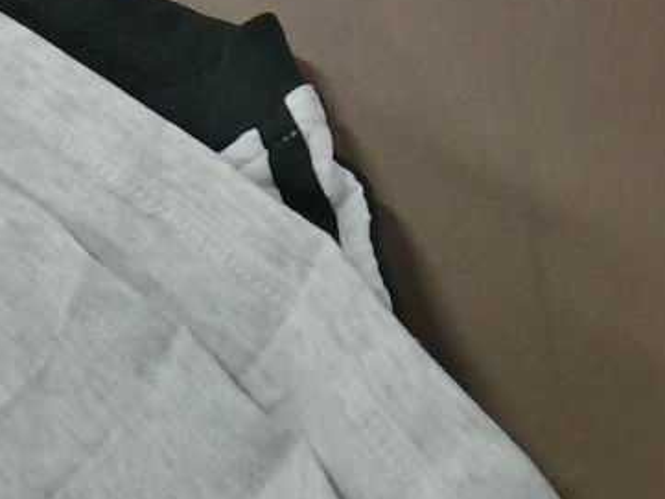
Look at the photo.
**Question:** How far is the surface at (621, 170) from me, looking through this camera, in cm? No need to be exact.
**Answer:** Roughly 19 cm from the viewpoint.

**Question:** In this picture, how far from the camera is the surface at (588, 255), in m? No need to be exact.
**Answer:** About 0.19 m from the camera.

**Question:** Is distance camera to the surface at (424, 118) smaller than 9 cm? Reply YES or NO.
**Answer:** NO

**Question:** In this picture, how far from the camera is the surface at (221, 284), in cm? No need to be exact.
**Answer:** I'd say 21 cm.

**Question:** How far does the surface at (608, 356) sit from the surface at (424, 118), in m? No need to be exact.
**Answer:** Approximately 0.07 m.

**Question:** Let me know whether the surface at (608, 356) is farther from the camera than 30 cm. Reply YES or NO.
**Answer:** NO

